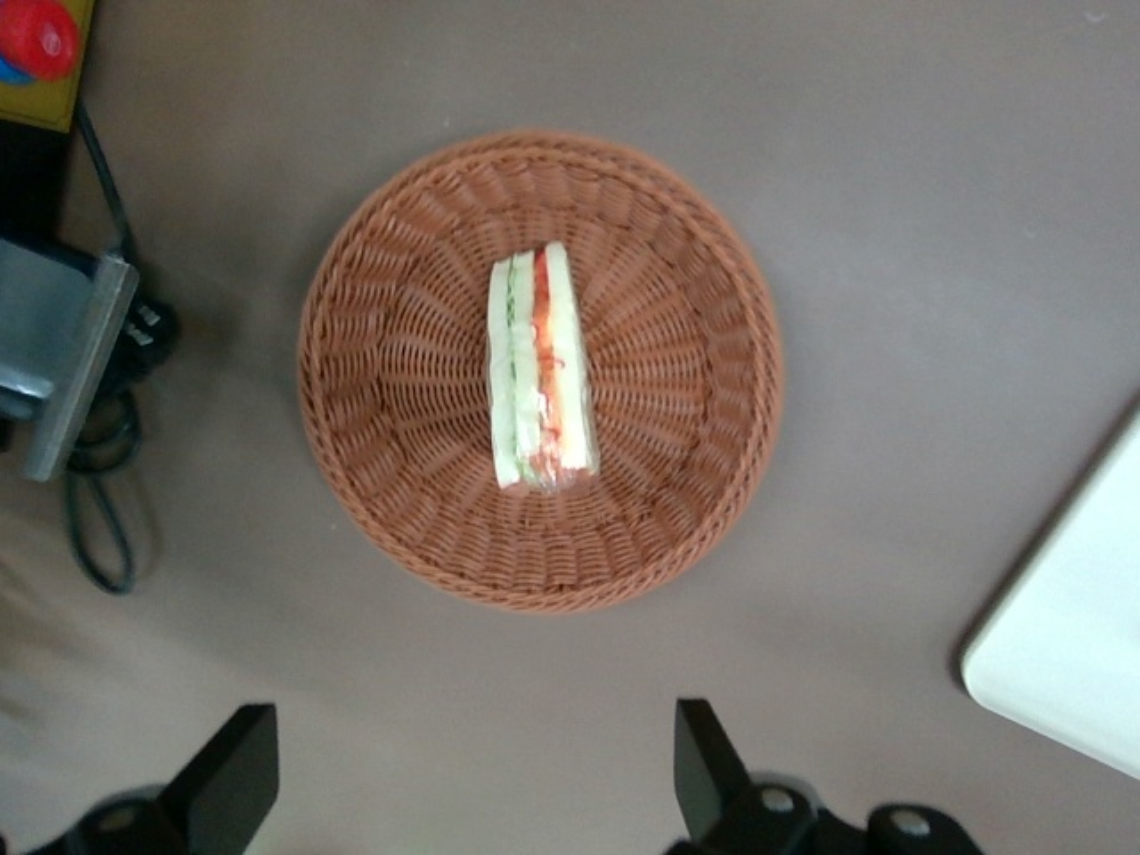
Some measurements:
Across, is the round reddish-brown wicker basket bigger than 60 centimetres? Return a boolean. false
Where along the depth axis is the sandwich, counting from the camera? (Unit: cm) Roughly is fine. Write numbers in words. thirty-eight centimetres
